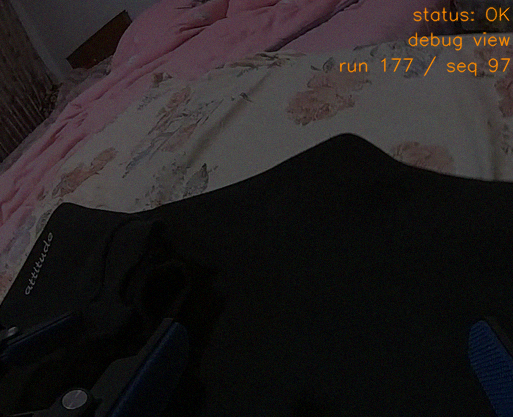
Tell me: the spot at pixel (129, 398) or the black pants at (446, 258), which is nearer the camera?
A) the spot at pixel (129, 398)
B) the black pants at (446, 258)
A) the spot at pixel (129, 398)
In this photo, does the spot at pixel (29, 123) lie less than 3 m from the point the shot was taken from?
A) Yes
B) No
B) No
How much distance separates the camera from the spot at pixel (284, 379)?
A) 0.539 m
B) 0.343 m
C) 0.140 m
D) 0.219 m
C) 0.140 m
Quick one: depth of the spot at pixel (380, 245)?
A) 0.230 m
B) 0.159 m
B) 0.159 m
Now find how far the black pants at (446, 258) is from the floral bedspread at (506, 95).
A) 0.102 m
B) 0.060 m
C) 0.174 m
C) 0.174 m
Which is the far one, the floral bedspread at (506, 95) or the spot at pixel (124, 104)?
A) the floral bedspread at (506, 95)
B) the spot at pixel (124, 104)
B) the spot at pixel (124, 104)
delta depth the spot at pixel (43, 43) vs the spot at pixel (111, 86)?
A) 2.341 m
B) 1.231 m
A) 2.341 m
